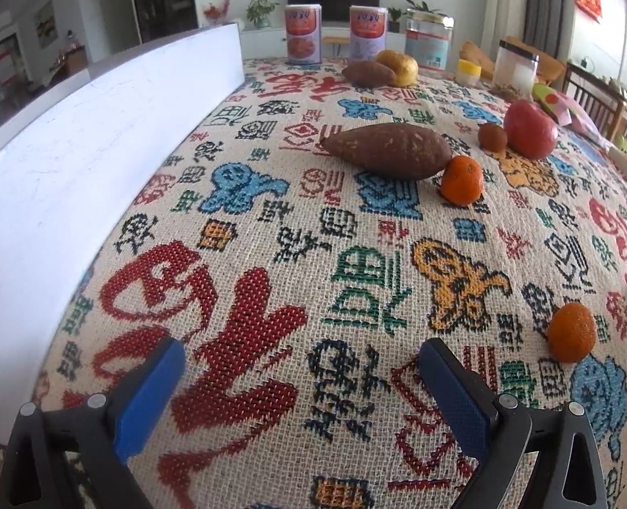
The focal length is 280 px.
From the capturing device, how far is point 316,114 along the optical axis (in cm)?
26.1

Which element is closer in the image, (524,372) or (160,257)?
(524,372)

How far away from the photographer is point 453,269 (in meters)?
0.137

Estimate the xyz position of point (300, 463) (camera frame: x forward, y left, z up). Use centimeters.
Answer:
(8.2, 0.4, -7.5)

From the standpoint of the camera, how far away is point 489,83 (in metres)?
0.447

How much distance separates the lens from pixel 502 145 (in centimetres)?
21.5

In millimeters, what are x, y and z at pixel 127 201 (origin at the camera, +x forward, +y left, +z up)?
(173, 135, 39)

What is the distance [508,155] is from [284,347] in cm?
27.4

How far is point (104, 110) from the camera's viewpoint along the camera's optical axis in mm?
128

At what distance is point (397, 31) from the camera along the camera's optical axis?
1937mm

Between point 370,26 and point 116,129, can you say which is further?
point 370,26

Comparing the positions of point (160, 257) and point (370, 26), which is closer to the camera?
point (160, 257)

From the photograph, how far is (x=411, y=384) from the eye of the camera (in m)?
0.101

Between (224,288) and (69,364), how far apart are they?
0.099m

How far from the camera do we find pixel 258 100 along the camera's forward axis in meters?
0.294

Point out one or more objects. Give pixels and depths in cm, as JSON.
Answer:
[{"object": "sweet potato", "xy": [388, 151], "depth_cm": 16.3}, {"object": "patterned tabletop", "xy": [349, 276], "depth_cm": 13.6}]

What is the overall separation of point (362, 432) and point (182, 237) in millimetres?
137

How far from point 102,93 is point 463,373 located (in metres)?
0.235
